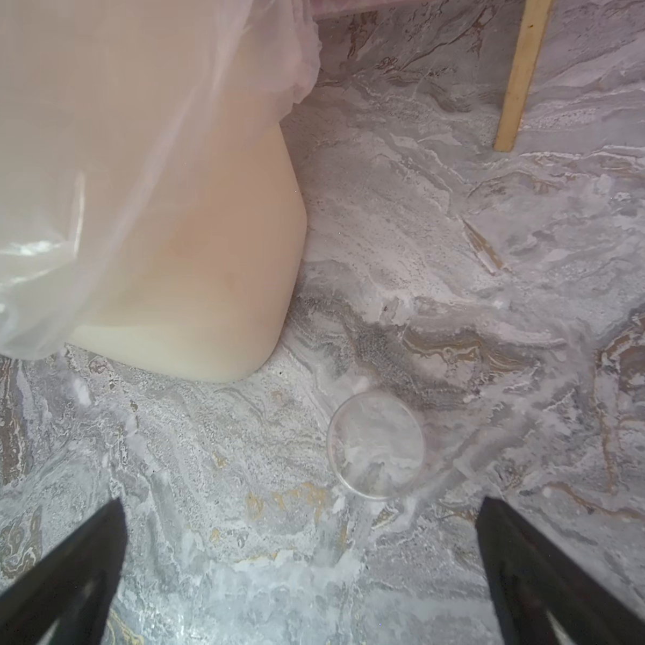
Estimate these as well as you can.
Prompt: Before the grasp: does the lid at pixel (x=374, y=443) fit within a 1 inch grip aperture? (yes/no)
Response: No.

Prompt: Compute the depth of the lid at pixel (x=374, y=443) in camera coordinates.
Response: About 9.9 inches.

